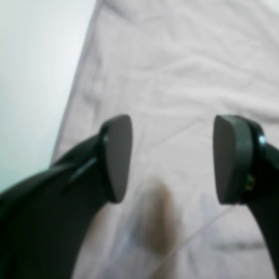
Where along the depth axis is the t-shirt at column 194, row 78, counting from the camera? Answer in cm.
~20.4 cm

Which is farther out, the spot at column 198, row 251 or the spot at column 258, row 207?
The spot at column 198, row 251

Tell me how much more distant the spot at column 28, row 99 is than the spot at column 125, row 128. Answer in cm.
~5.5 cm

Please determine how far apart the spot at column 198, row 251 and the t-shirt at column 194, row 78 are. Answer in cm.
~16.2 cm

